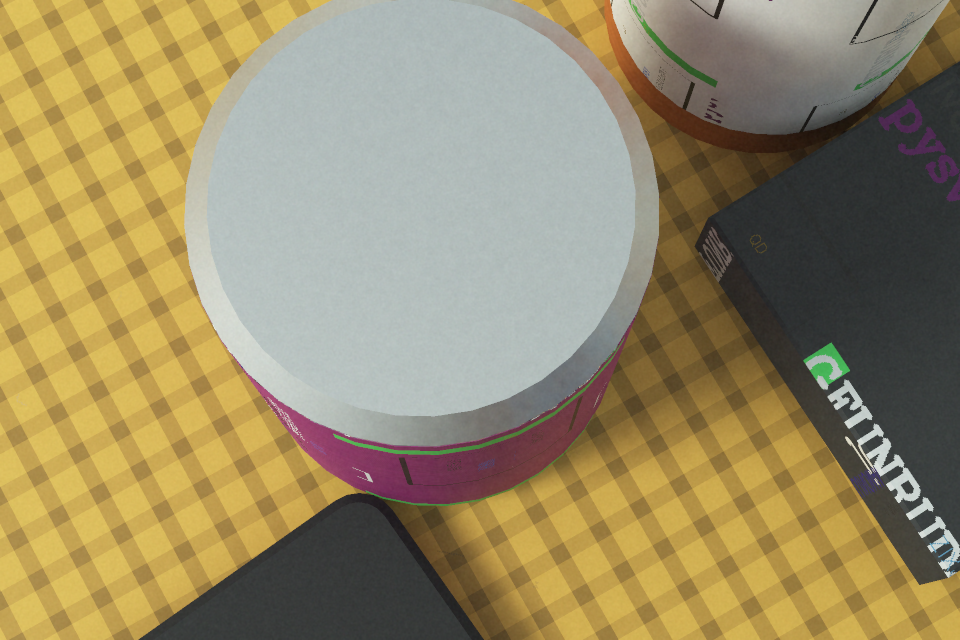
Q: Which lies at the greater depth: the spot at (99,261) or the spot at (421,200)? Answer in JSON.
A: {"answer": "spot at (99,261)"}
Q: whether the spot at (157,300) is farther from the viewer than the can at (424,239)
Answer in JSON.
A: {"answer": true}
Q: distance from camera to the spot at (281,283)? Give it in centimetres. Roughly is fine. Answer in JSON.
A: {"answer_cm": 31}
Q: Q: distance between the can at (424,239) and the spot at (871,234)? Give it in centimetres. Roughly is fine. Answer in JSON.
A: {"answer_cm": 12}
Q: what depth is the spot at (668,219) at
Give it in centimetres. Roughly is fine. Answer in JSON.
A: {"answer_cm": 43}
Q: What's the camera's distance to the spot at (47,146)? Give it in centimetres. Roughly is fine. Answer in JSON.
A: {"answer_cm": 43}
Q: What distance separates the spot at (871,234) from the camera? Give it in centimetres. Roughly is fine. Answer in JSON.
A: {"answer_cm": 40}
